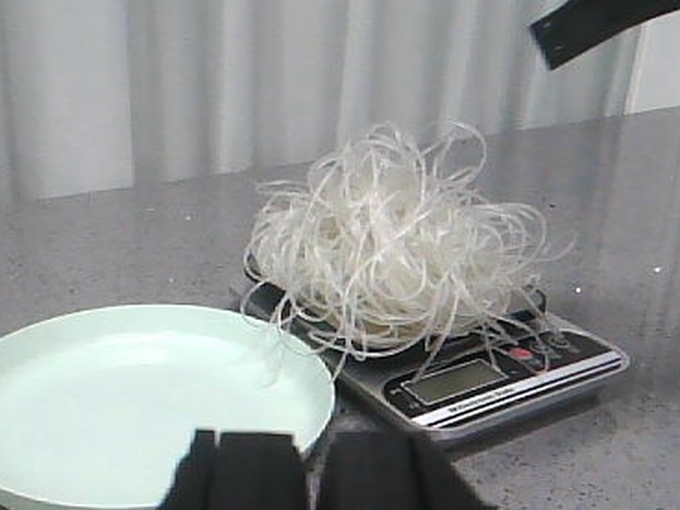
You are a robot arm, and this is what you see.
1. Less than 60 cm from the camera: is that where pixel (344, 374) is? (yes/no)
yes
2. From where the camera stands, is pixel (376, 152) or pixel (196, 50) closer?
pixel (376, 152)
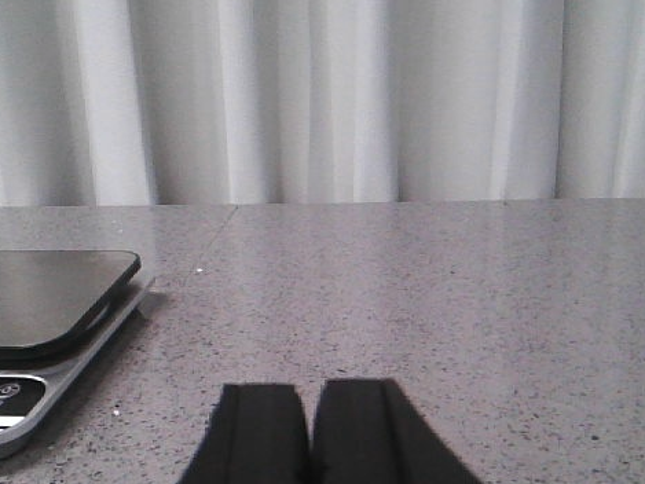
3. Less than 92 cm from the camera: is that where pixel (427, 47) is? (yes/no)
yes
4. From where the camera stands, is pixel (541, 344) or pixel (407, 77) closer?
pixel (541, 344)
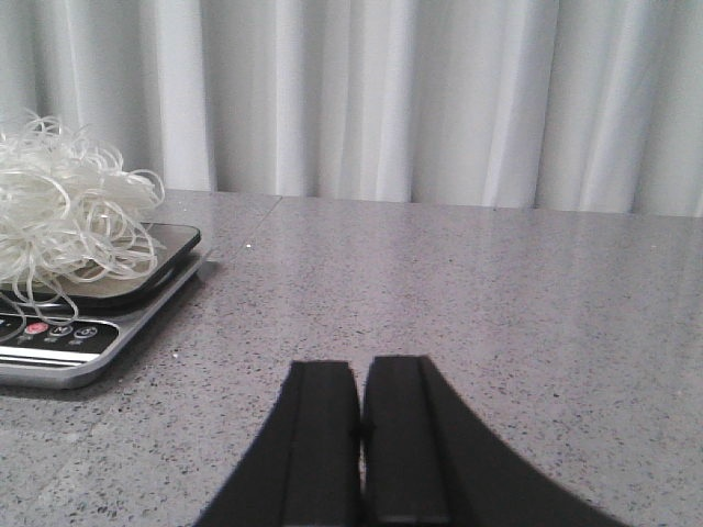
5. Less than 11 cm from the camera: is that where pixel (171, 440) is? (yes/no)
no
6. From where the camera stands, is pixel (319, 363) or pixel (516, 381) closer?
pixel (319, 363)
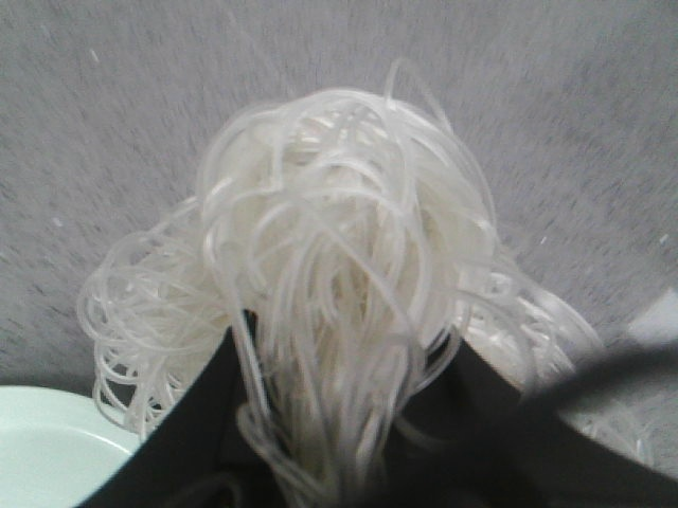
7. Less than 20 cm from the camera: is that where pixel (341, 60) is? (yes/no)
no
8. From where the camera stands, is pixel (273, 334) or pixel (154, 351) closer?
pixel (273, 334)
